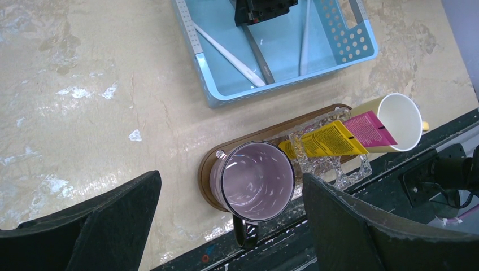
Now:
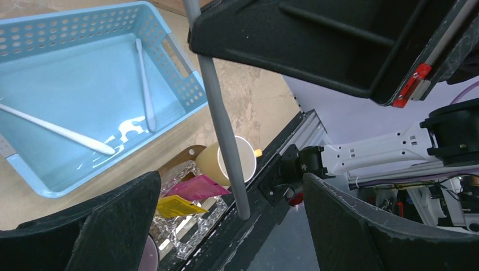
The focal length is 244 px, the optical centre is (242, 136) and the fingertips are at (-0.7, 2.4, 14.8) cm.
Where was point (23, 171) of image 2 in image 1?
[204, 71]
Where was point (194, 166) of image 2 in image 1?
[347, 114]
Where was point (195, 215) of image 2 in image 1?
[336, 166]
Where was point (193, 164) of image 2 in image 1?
[346, 111]
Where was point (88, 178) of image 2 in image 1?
[245, 93]
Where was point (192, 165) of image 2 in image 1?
[344, 112]
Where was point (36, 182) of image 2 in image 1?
[211, 84]
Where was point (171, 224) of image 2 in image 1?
[312, 166]
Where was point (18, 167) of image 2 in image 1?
[202, 66]
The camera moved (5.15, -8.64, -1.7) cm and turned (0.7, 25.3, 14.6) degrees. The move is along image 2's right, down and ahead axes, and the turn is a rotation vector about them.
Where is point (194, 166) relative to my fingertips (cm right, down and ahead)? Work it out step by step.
Same point in image 1: (347, 114)
Lens distortion: small
Corrected for the turn = (347, 114) rotated by (-0.7, -25.3, -14.6) degrees = (227, 108)
Shift in y = 108 - 166 = -58 px
Pixels from centre = 108 - 136 = -28 px
Depth = (focal length * move down - pixels from centre * move ahead) / shift = (244 * (-8.64) - (-28) * (-1.7)) / (-58) = (-2108.16 - 47.6) / (-58) = -2155.76 / (-58) = 37.2 cm
Right of the camera = (x - centre x) * depth / focal length = (194 - 242) * 37.2 / 244 = -7.3 cm
Down from the camera = (y - centre y) * depth / focal length = (166 - 136) * 37.2 / 244 = 4.6 cm
From the fingertips = (right, down, depth) - fingertips = (-7.3, 4.6, 37.2) - (-0.7, 2.4, 14.8) = (-6.6, 2.2, 22.4) cm
Would the fingertips close on that exact spot? no
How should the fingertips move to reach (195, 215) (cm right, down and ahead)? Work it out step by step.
Same point in image 1: (336, 166)
Lens distortion: small
Corrected for the turn = (336, 166) rotated by (-0.7, -25.3, -14.6) degrees = (230, 157)
Shift in y = 157 - 215 = -58 px
Pixels from centre = 157 - 136 = 21 px
Depth = (focal length * move down - pixels from centre * move ahead) / shift = (244 * (-8.64) - 21 * (-1.7)) / (-58) = (-2108.16 - (-35.7)) / (-58) = -2072.46 / (-58) = 35.7 cm
Right of the camera = (x - centre x) * depth / focal length = (195 - 242) * 35.7 / 244 = -6.9 cm
Down from the camera = (y - centre y) * depth / focal length = (215 - 136) * 35.7 / 244 = 11.6 cm
From the fingertips = (right, down, depth) - fingertips = (-6.9, 11.6, 35.7) - (-0.7, 2.4, 14.8) = (-6.2, 9.2, 20.9) cm
Would the fingertips close on that exact spot? no
